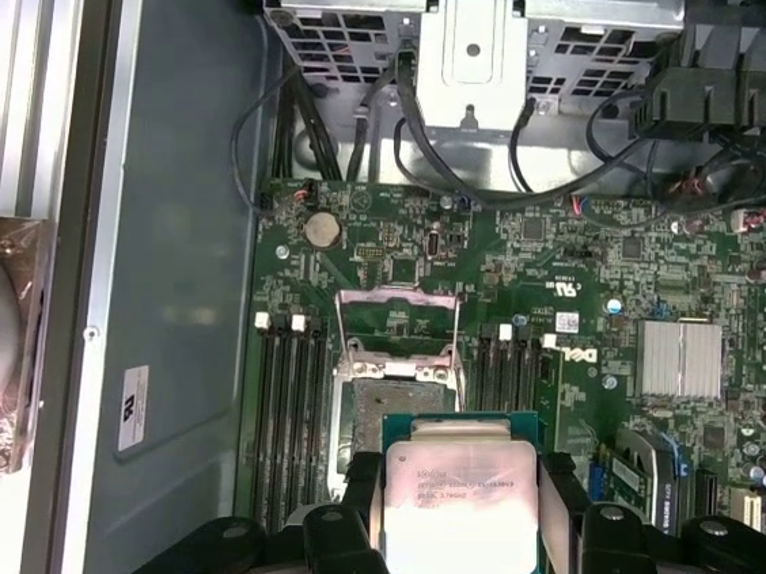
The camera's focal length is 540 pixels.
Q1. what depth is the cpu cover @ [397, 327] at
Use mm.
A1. ~313 millimeters

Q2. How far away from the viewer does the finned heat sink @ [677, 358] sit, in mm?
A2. ~300 millimeters

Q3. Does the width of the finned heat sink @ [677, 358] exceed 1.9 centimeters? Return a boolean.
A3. True

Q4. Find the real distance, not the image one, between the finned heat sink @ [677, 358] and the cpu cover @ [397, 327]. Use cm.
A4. ~15.8 centimeters

